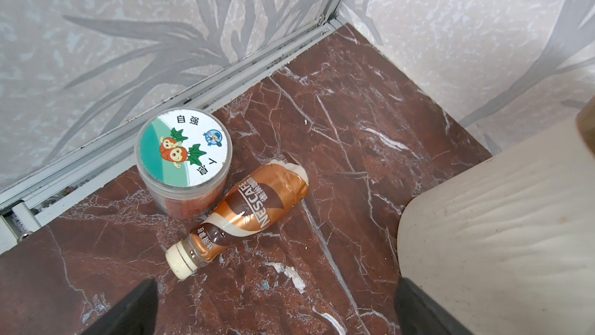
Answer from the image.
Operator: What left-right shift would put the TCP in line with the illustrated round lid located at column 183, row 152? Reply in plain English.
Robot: In the left-right direction, the illustrated round lid located at column 183, row 152 is displaced from the claw by 8.0 centimetres to the left.
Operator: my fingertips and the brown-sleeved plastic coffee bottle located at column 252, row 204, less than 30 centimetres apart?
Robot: Yes.
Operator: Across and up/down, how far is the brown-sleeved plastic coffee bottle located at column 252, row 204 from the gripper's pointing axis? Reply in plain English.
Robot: The sideways and vertical offset from the gripper's axis to the brown-sleeved plastic coffee bottle located at column 252, row 204 is 2.1 centimetres to the left and 6.2 centimetres down.
